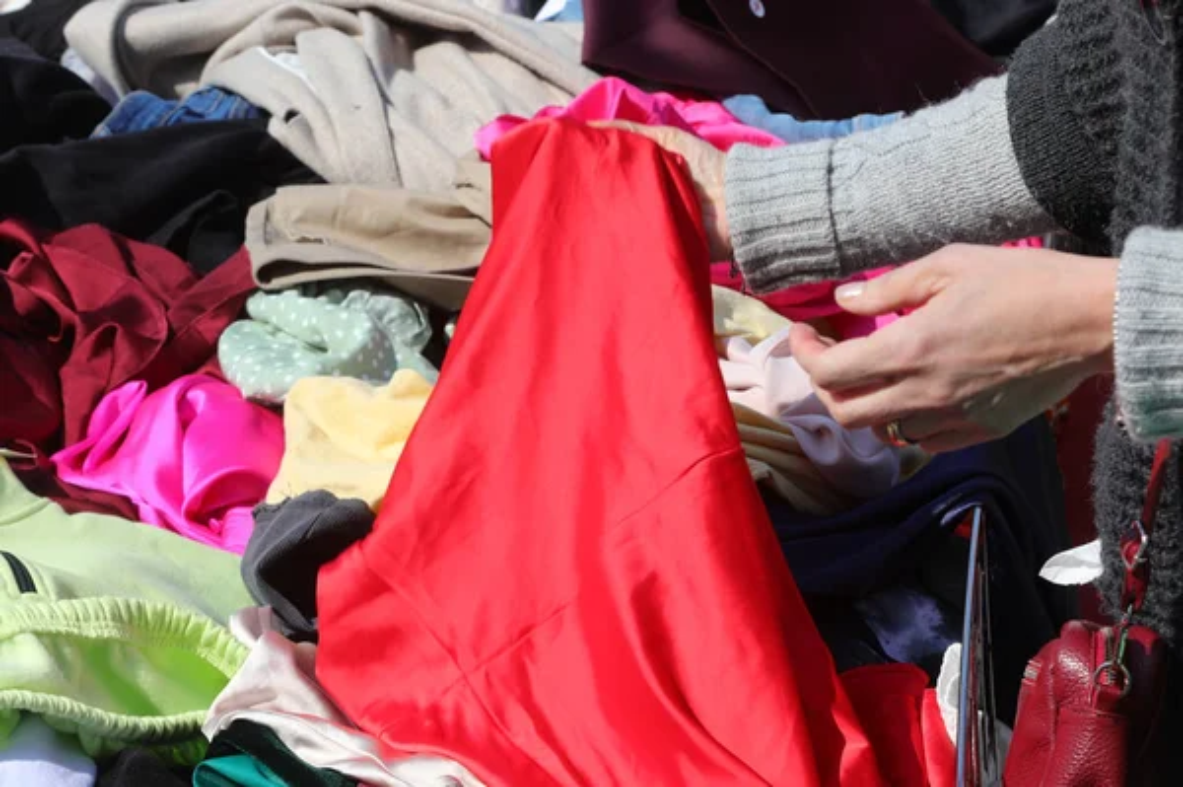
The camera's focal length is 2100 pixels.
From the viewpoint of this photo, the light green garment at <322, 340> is 1.38 m away.
